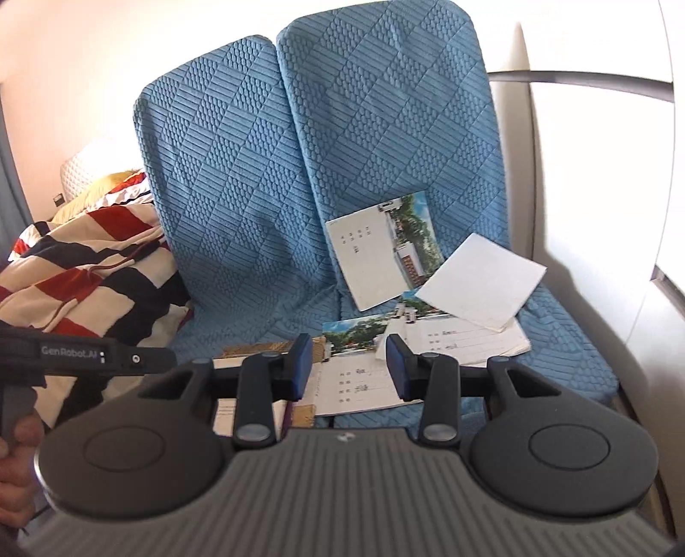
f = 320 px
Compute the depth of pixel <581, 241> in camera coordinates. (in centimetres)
45.4cm.
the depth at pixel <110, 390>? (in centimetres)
39.1cm.
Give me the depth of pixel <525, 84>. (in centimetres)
45.6cm.
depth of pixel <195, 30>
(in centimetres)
109.4cm.
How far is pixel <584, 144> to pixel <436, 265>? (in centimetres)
34.5cm.
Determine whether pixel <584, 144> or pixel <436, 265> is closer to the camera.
Pixel <584, 144>.
